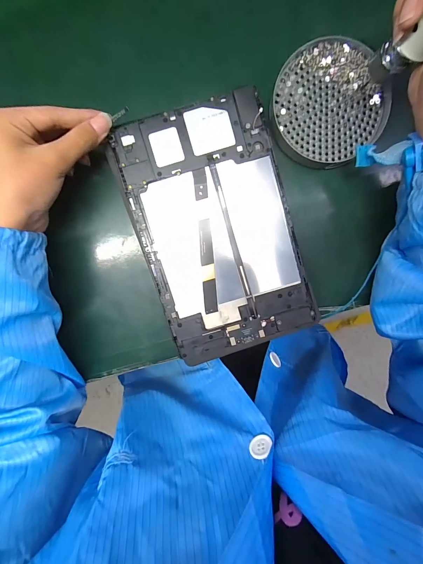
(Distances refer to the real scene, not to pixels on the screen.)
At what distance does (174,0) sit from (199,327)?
348 millimetres

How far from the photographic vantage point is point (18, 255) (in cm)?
22.5

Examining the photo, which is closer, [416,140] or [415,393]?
[416,140]

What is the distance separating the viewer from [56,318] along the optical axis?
0.910 feet

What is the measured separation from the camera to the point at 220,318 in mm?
289

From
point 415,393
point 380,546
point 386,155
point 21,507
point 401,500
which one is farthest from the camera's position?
point 415,393

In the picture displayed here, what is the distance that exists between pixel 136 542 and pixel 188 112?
13.54 inches

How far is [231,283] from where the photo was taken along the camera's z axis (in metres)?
0.282

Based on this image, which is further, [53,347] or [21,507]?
[53,347]

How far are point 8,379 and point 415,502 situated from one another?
1.070 feet

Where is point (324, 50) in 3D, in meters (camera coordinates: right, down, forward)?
(0.111, -0.227, 0.270)

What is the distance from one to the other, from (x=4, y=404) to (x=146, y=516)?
0.534 ft

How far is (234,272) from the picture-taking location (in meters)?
0.281

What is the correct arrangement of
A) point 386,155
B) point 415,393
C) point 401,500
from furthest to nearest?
point 415,393 > point 386,155 > point 401,500

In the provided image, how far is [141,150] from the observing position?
0.878 ft

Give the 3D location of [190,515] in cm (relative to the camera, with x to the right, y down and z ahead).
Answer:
(-1.5, 16.2, 19.0)

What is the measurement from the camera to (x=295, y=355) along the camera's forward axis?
39.3 centimetres

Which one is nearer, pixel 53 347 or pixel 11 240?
pixel 11 240

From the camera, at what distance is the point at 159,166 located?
26.9 cm

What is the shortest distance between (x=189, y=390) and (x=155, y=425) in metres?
0.065

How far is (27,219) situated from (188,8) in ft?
0.917

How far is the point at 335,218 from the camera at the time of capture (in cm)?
30.7

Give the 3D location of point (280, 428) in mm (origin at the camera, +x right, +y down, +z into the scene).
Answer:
(61, 129, 243)
